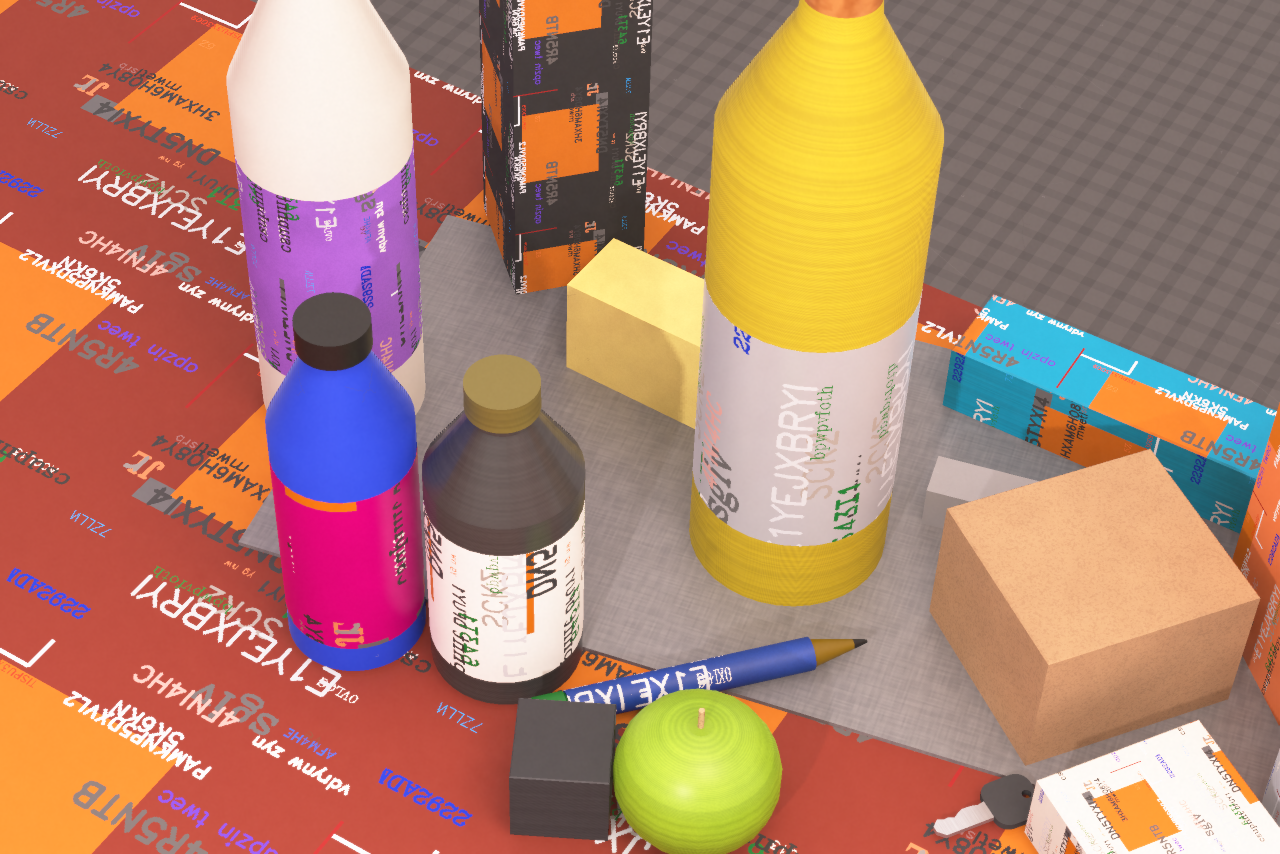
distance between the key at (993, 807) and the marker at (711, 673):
129 mm
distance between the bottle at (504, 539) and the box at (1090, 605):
238 mm
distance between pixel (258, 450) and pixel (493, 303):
144 mm
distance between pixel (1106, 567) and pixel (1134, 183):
1619 mm
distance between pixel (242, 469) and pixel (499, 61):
221 mm
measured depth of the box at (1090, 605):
1009 mm
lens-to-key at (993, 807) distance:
1019 mm
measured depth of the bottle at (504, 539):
977 mm
